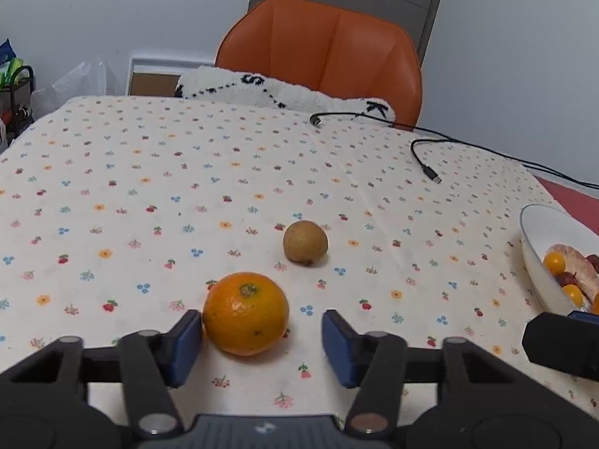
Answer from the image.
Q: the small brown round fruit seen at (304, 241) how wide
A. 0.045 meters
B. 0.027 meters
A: B
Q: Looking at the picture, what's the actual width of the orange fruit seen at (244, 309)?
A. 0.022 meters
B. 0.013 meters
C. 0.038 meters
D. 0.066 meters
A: C
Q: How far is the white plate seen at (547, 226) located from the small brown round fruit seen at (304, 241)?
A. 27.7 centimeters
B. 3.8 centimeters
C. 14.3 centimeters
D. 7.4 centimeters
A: A
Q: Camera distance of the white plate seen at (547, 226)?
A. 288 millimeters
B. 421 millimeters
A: A
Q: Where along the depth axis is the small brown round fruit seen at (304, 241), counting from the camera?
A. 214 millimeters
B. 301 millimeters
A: A
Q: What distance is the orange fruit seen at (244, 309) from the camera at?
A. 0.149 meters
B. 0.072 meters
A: A
